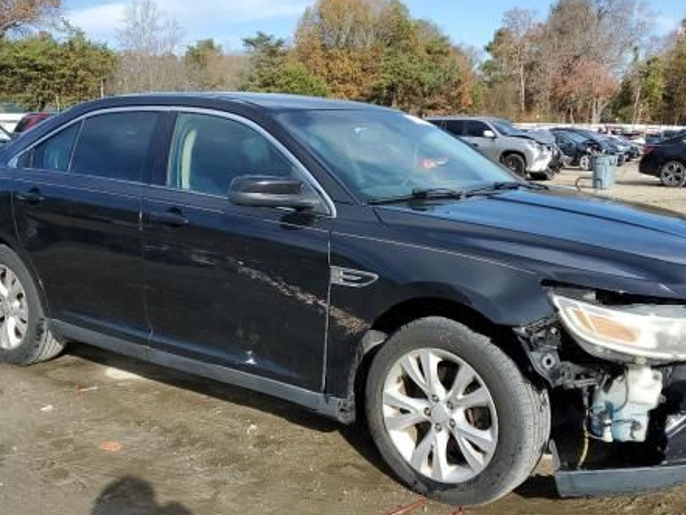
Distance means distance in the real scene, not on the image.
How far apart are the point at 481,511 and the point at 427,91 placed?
55910 millimetres

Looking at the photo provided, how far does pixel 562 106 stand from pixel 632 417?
7652 centimetres

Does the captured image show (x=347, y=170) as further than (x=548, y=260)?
Yes

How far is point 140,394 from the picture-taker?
4.88 metres

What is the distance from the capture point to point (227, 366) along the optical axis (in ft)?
13.3

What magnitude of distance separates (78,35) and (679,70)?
52908 millimetres

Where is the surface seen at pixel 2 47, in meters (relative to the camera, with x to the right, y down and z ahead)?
(-17.27, -10.64, 42.76)

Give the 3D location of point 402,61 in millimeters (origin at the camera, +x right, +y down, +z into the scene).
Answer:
(3894, -12886, 55245)

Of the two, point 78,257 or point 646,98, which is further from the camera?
point 646,98

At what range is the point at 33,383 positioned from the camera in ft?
16.6

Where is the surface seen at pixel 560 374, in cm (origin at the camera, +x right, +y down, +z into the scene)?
(82, 44, 313)

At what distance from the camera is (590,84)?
73.6 metres

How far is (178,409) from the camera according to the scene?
4616 millimetres

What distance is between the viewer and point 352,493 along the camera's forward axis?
360 cm

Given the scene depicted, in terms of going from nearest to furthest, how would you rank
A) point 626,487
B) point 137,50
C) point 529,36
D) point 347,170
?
point 626,487 < point 347,170 < point 137,50 < point 529,36

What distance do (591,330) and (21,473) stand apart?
2.61m

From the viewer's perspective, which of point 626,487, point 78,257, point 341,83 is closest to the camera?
point 626,487

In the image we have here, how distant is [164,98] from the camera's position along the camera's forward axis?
182 inches

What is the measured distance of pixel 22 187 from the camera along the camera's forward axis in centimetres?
506

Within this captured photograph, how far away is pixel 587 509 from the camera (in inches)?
137

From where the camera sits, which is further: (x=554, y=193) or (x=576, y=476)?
(x=554, y=193)

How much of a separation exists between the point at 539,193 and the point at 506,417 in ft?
5.05

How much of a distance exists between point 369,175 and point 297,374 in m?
1.00
